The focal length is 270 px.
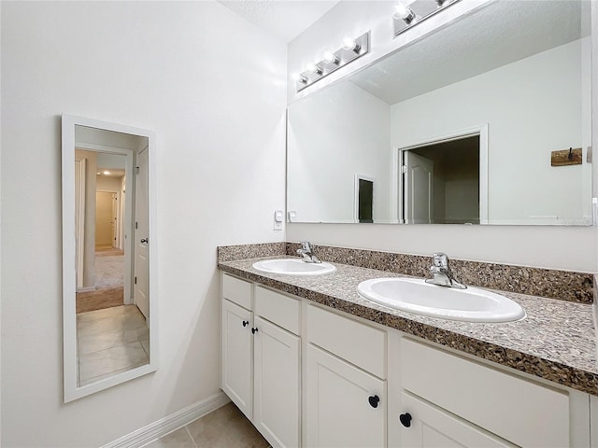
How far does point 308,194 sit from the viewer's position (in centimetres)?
194

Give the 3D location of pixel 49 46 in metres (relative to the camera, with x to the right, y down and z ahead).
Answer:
(-1.07, -0.76, 1.15)

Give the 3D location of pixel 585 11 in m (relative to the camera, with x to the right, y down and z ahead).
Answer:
(0.99, -0.73, 0.93)

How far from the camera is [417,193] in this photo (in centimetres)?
134

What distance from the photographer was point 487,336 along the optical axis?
62 cm

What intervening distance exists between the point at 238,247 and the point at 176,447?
3.54 ft

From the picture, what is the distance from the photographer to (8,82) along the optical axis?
107 centimetres

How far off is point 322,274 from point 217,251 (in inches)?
28.7

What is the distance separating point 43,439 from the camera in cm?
113

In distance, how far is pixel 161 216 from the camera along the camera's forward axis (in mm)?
1458

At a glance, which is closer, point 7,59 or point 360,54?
point 7,59

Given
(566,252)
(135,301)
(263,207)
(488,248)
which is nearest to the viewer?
(566,252)

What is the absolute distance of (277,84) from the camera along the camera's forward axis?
2.00 m

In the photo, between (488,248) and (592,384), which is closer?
(592,384)

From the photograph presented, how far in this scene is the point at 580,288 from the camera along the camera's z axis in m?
0.89

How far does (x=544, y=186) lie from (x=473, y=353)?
2.50 feet

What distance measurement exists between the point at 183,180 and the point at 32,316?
882 mm

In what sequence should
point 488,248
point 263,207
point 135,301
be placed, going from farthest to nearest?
point 263,207
point 135,301
point 488,248

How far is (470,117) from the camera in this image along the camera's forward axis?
1.16 m

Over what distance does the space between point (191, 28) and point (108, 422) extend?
2.13 metres

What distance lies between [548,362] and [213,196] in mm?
1583

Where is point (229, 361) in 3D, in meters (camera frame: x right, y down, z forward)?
(-0.41, 0.81, 1.58)
